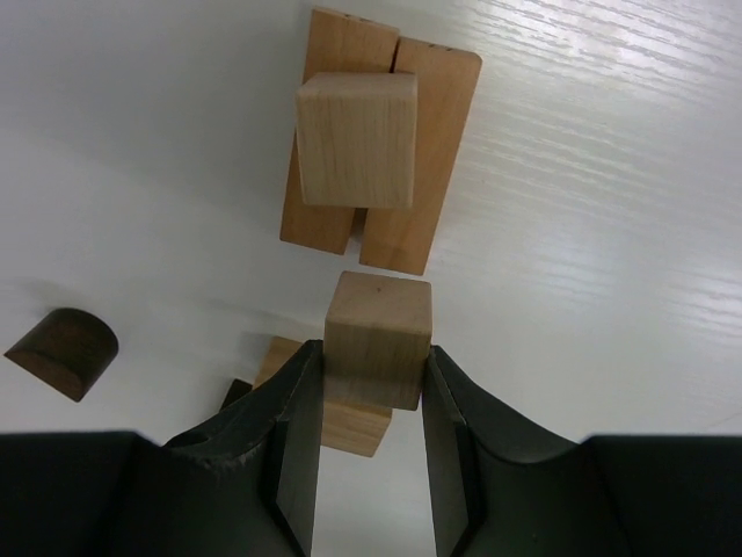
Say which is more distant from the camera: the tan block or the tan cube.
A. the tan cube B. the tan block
B.
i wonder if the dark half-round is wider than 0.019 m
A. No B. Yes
B.
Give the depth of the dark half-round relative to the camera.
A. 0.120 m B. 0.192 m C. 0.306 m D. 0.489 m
B.
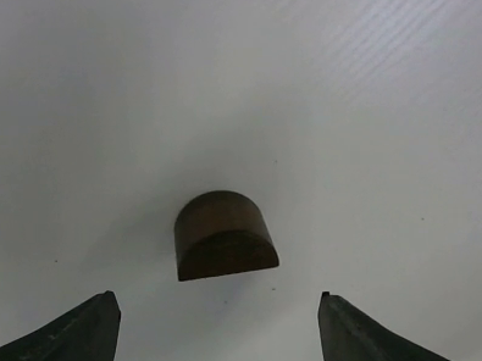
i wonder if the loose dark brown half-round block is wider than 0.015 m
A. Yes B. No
A.
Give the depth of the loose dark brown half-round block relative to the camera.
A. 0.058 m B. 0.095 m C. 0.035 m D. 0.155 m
D.
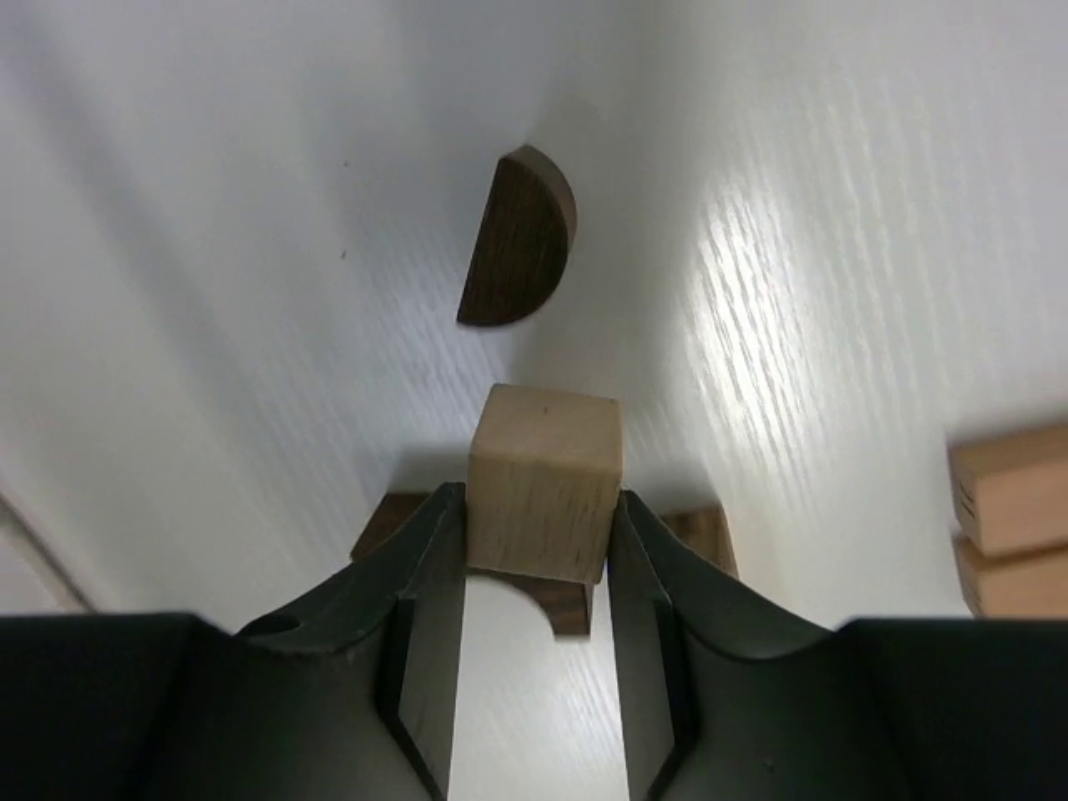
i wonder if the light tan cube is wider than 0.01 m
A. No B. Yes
B.
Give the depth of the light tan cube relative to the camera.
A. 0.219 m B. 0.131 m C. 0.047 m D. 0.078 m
B.
